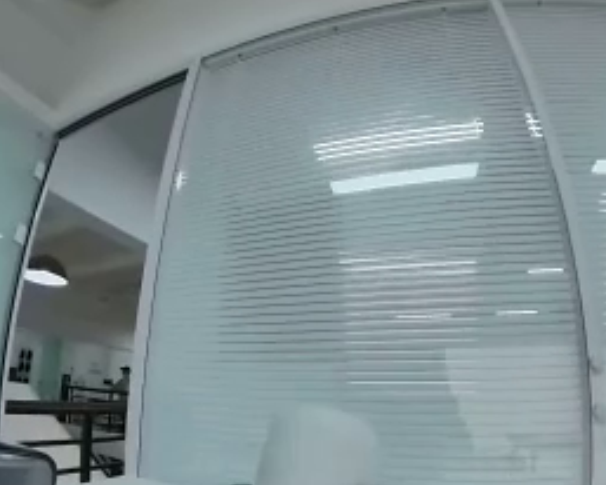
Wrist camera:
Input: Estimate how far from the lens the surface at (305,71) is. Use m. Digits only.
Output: 1.174
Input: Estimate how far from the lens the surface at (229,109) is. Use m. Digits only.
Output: 1.215
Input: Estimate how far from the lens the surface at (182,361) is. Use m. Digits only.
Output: 0.865
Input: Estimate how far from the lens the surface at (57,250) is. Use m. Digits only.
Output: 3.639
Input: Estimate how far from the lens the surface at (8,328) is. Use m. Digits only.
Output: 1.252
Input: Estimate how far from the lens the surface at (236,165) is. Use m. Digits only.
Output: 1.088
